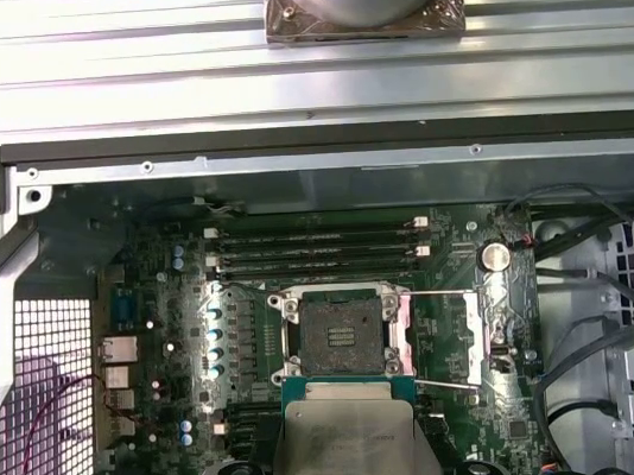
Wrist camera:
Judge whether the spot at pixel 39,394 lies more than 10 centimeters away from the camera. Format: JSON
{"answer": true}
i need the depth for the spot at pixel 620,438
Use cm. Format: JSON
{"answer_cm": 33.4}
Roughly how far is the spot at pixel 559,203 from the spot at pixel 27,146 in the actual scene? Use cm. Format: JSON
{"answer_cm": 34.3}
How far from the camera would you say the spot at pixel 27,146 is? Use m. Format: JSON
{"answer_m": 0.203}
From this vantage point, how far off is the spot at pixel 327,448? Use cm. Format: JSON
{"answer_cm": 15.4}
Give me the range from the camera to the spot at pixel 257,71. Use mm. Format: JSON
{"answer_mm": 385}
